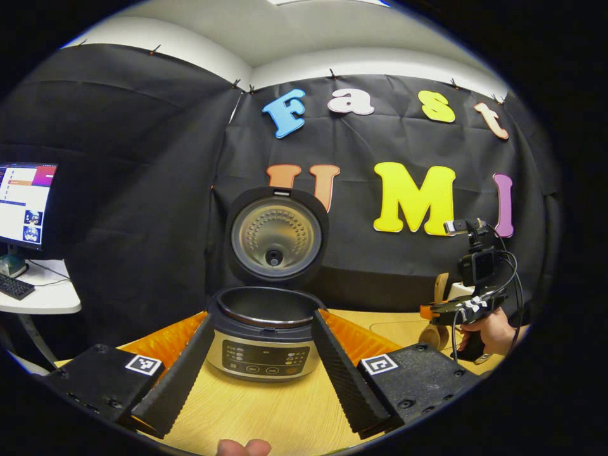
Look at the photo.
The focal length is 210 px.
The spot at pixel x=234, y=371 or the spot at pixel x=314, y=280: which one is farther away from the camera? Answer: spot at pixel x=314, y=280
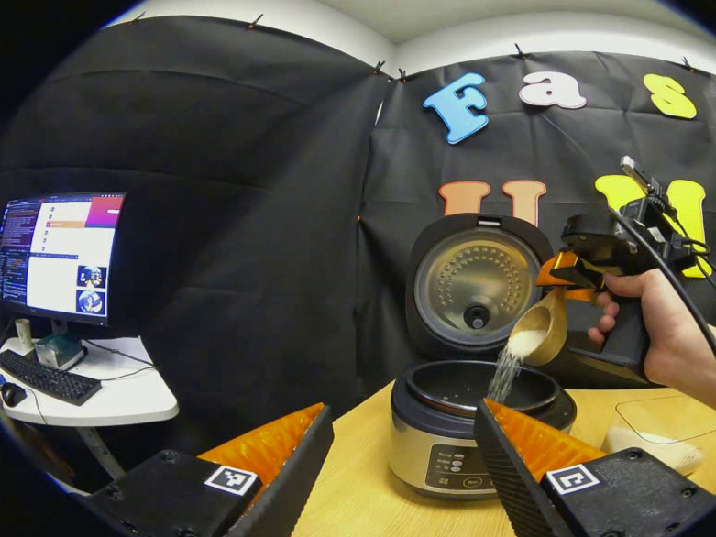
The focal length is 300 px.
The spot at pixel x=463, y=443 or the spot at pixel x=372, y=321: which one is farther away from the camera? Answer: spot at pixel x=372, y=321
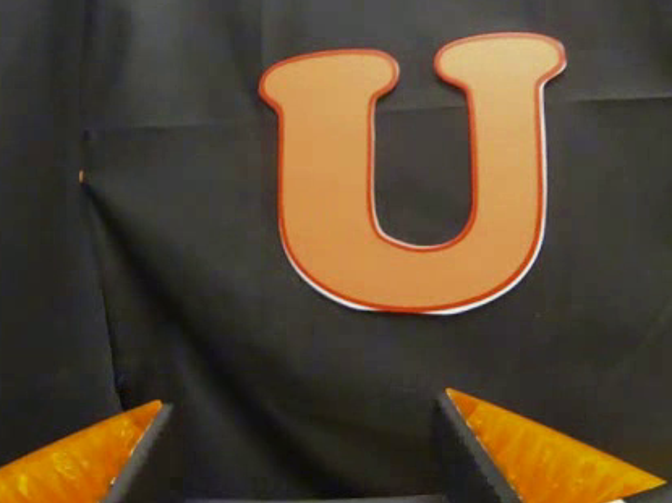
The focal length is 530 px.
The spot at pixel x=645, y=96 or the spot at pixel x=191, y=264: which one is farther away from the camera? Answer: spot at pixel x=191, y=264
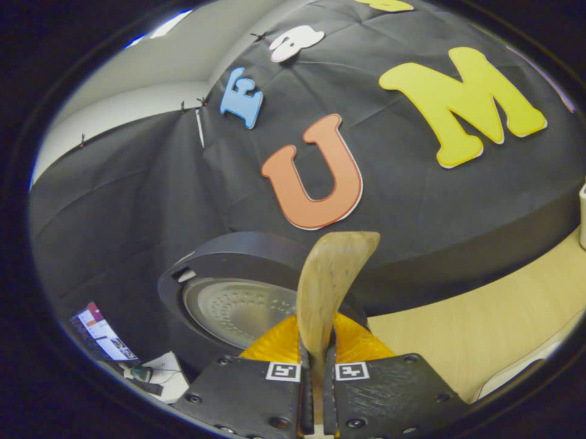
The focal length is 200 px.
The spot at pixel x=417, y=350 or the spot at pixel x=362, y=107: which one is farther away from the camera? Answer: spot at pixel x=362, y=107
